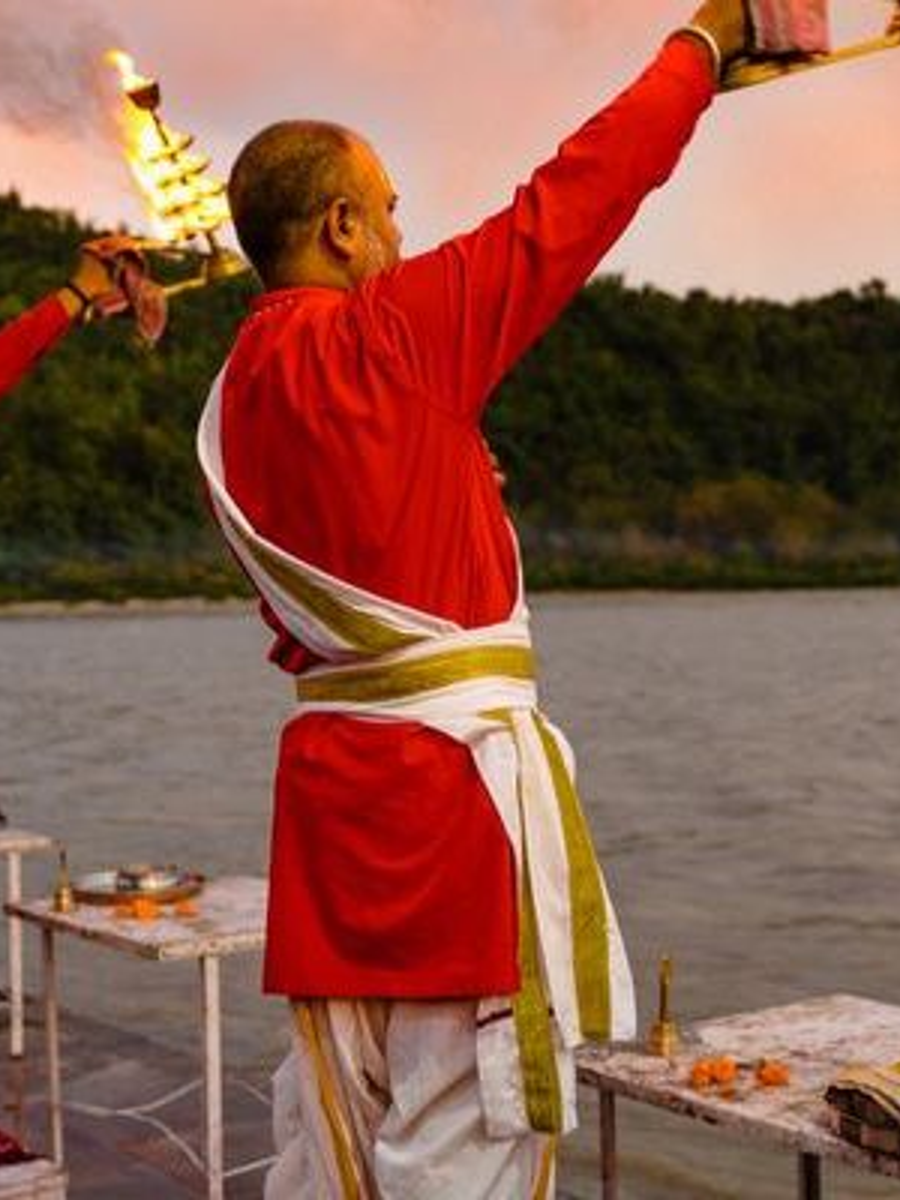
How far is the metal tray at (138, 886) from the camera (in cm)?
567.8
